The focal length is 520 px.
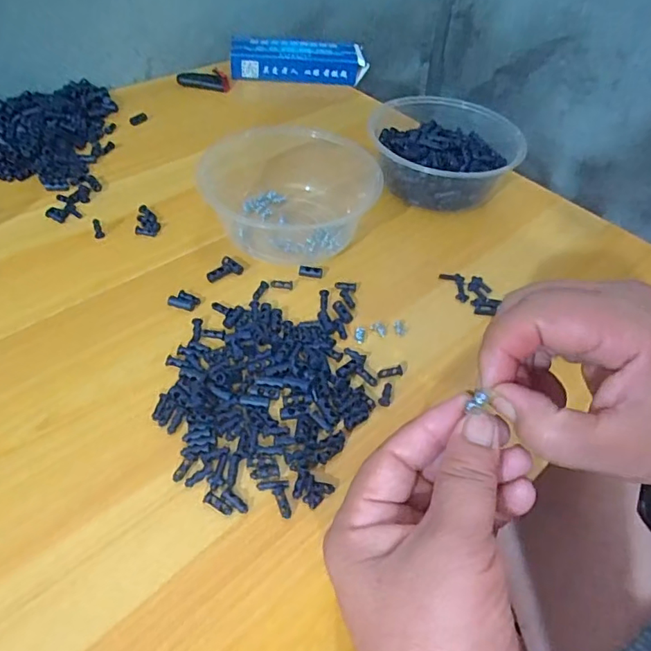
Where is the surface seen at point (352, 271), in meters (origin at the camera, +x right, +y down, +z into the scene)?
(0.021, -0.043, 0.418)

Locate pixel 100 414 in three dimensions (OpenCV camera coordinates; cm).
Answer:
(-13.5, 5.3, 31.9)

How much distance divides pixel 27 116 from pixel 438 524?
1.739 feet

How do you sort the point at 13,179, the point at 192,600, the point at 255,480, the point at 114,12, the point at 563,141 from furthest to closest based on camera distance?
the point at 563,141 → the point at 114,12 → the point at 13,179 → the point at 255,480 → the point at 192,600

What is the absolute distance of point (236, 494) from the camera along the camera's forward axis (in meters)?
0.290

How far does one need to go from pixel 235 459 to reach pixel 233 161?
274mm

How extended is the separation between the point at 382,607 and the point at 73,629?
0.510 ft

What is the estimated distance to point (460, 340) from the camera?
0.381 metres

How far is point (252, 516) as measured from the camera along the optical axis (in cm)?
28.4

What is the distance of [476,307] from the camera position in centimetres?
40.1

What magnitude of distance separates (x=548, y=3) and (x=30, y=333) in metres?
0.841

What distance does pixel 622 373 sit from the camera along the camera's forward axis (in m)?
0.195

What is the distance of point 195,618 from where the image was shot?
0.251 metres

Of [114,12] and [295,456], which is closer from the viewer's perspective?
[295,456]

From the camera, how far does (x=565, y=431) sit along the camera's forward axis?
0.196 meters

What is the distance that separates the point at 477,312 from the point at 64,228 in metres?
0.339

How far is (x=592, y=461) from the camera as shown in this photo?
19.5 cm

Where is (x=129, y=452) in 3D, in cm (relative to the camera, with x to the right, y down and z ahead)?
(-11.2, 7.2, 30.3)

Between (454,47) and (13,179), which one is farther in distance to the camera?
(454,47)

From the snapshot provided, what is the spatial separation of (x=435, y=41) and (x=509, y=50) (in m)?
0.123

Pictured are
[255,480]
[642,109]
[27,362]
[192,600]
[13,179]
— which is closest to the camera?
[192,600]

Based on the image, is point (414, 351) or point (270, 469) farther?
point (414, 351)

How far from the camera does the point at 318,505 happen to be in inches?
11.40
